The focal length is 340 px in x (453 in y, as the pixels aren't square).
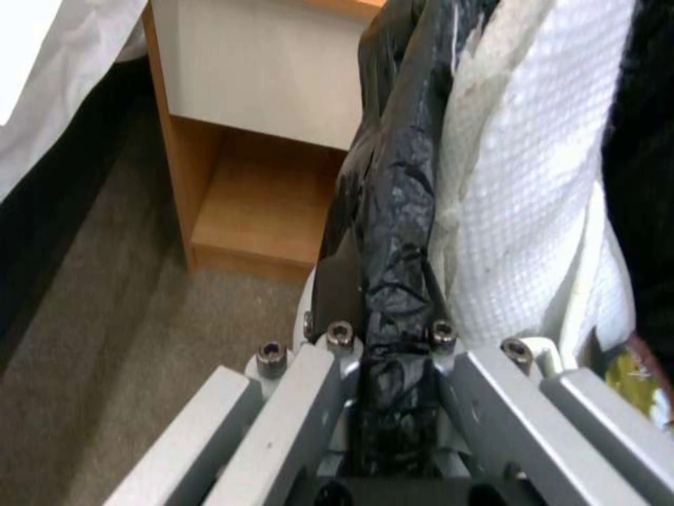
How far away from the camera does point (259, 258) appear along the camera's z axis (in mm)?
656

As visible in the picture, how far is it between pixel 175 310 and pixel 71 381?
171 millimetres

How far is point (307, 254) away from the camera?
0.66m

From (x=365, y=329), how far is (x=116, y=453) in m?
0.57

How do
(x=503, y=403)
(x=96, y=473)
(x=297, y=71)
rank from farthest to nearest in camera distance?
1. (x=96, y=473)
2. (x=297, y=71)
3. (x=503, y=403)

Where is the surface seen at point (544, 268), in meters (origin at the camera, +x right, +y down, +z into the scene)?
(0.078, 0.004, 0.125)

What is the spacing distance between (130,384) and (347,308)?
1.918 ft

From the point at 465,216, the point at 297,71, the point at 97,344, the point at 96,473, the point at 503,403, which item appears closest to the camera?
the point at 503,403

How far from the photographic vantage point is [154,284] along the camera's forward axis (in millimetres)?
647

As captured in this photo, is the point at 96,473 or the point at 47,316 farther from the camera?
the point at 47,316

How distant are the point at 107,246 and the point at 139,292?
10.8 cm

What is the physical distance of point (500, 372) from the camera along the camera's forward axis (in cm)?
7.8

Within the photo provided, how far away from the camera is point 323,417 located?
7.9cm

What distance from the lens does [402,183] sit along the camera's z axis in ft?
0.32

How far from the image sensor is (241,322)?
641mm

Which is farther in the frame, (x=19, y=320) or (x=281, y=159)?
(x=281, y=159)

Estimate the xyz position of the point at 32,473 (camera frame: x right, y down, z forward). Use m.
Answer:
(-0.422, 0.231, 0.479)

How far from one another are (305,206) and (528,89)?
0.64 meters

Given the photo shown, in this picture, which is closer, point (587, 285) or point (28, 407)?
point (587, 285)

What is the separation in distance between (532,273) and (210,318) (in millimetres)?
598

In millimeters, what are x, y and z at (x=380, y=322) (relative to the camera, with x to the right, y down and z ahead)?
(13, 14, 93)

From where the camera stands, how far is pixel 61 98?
0.875 feet

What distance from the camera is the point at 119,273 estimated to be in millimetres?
644
